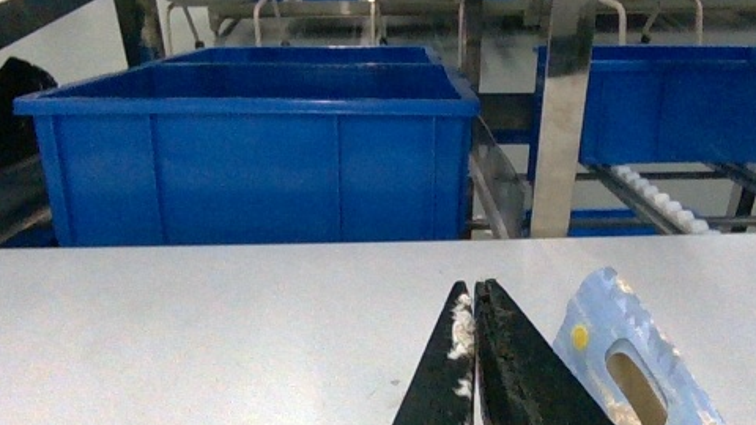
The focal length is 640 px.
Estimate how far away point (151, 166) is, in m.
0.648
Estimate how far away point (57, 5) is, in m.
1.009
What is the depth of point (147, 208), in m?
0.664
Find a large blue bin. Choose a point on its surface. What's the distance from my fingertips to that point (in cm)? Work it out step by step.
Where the fingertips would meet: pixel (472, 300), depth: about 10.0 cm
Large blue bin: pixel (178, 155), depth: about 64.7 cm
Ahead = object depth - fingertip depth = 64.7 - 10.0 = 54.7 cm
Right of the fingertips: about -25.3 cm
Down from the fingertips: about -2.5 cm
Distance = sqrt(ahead^2 + right^2 + down^2) = sqrt(54.7^2 + (-25.3)^2 + (-2.5)^2) = 60.3 cm
